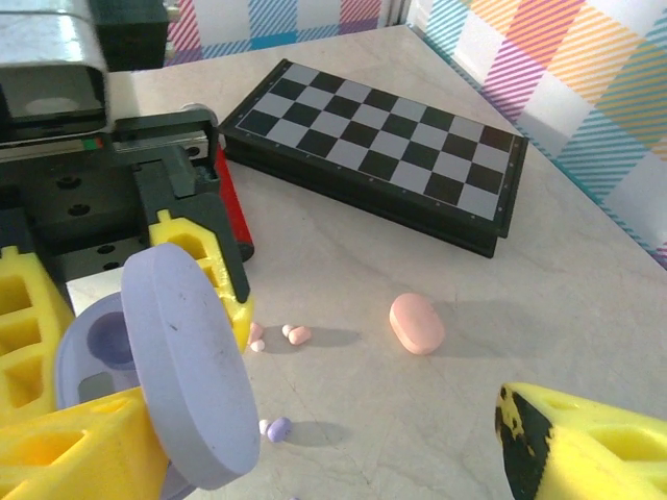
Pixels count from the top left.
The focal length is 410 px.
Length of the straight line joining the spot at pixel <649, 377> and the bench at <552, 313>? Somewhere around 10.3 cm.
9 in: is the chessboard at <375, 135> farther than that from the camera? Yep.
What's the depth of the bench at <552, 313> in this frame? That's 43.2 cm.
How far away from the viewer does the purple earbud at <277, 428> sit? The depth is 33.4 cm.
